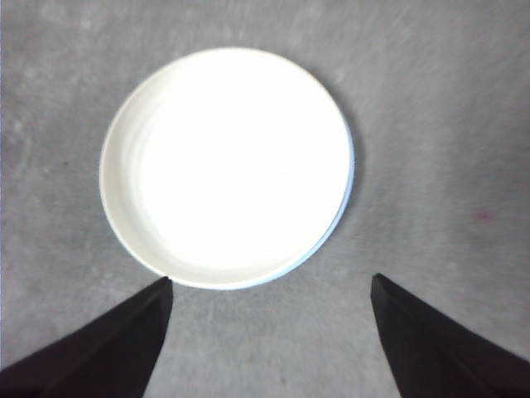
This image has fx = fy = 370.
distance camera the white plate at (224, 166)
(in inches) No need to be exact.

13

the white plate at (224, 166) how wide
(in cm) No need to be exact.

22

